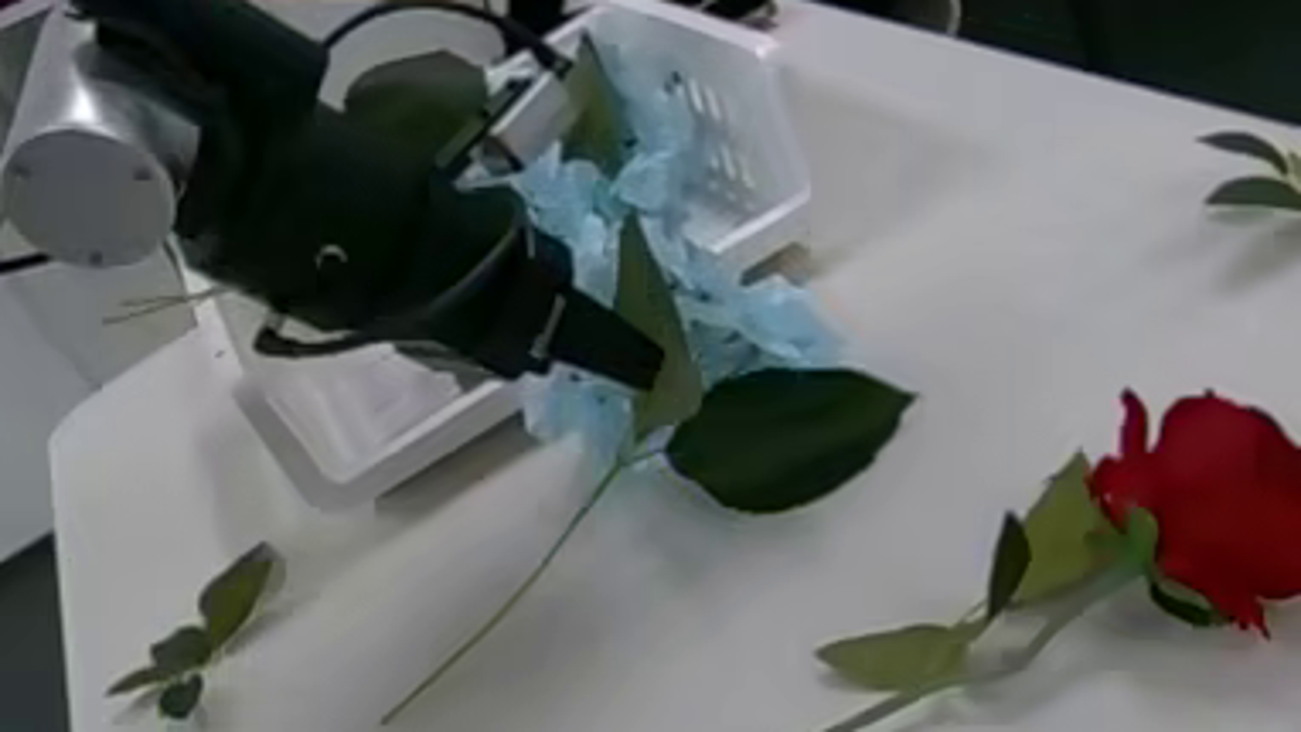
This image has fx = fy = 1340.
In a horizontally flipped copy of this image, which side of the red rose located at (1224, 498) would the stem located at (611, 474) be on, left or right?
right
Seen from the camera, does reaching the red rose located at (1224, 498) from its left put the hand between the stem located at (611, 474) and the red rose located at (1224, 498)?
yes
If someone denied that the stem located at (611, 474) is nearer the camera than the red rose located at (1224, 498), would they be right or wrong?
right
